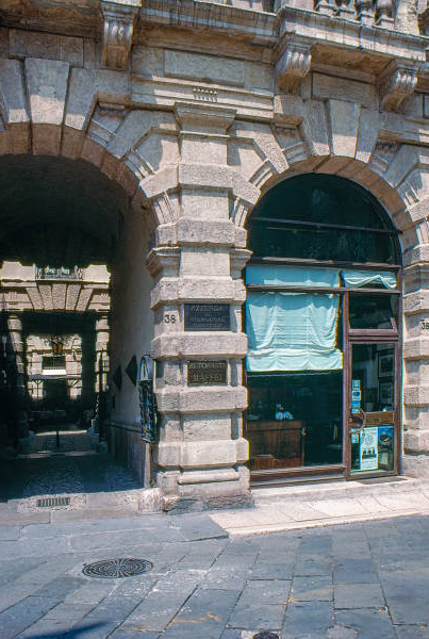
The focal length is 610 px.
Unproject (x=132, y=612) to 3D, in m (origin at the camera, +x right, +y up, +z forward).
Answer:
(-0.60, -2.16, 4.47)

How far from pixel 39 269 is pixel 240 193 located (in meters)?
13.1

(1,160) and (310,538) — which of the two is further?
(1,160)

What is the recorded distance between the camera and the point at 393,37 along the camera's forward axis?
8.74 metres

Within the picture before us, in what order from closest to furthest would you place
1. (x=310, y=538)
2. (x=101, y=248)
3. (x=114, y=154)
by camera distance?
(x=310, y=538)
(x=114, y=154)
(x=101, y=248)

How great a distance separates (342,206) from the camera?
31.4ft

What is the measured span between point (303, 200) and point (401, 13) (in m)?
3.10

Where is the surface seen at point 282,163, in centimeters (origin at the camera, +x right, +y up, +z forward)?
(97, 223, 866)

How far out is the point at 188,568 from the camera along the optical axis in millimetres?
5563

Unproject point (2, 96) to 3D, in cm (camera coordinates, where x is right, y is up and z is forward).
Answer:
(-266, 280, 762)

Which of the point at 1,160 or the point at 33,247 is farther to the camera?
the point at 33,247

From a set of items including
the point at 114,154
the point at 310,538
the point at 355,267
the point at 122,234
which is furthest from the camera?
the point at 122,234

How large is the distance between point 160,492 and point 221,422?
1178mm

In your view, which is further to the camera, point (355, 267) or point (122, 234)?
point (122, 234)

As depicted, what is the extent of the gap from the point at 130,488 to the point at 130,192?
4.71 metres

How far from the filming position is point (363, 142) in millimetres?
9101

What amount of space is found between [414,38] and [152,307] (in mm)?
5438

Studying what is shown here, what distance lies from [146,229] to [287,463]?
4.31 metres

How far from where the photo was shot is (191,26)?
8048 mm

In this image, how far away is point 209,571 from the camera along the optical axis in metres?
5.47

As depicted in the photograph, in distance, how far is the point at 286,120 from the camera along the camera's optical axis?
28.4ft

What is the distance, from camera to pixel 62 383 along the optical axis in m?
28.7

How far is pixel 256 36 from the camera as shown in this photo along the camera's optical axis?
8.34m
